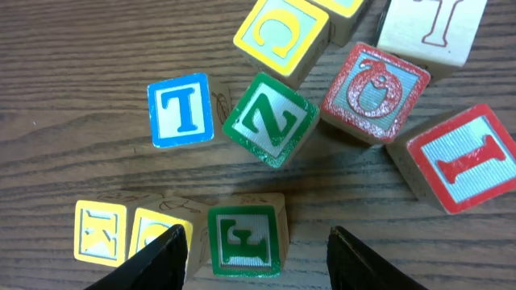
Q: right or left: where does the yellow-faced block at (282, 37) have to go to get to the cream number block at (427, 27)?
A: right
Q: Quick check: is the red-faced block at (379, 84) left or right of the hand in the frame?
A: right
Q: The direction from the red-faced block at (379, 84) to the yellow-faced block at (282, 37) in the image: down or up?
A: up
Q: The cream number block at (427, 27) won't move. To reach it, does the red-faced block at (379, 84) go up or down in the image?
A: up
